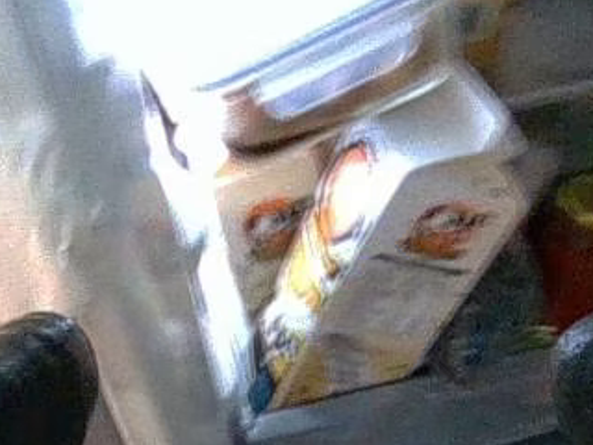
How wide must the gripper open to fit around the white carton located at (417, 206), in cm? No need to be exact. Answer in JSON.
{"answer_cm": 9}
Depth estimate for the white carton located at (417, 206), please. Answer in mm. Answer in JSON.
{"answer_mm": 330}
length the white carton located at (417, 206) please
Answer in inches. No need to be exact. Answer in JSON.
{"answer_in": 8}
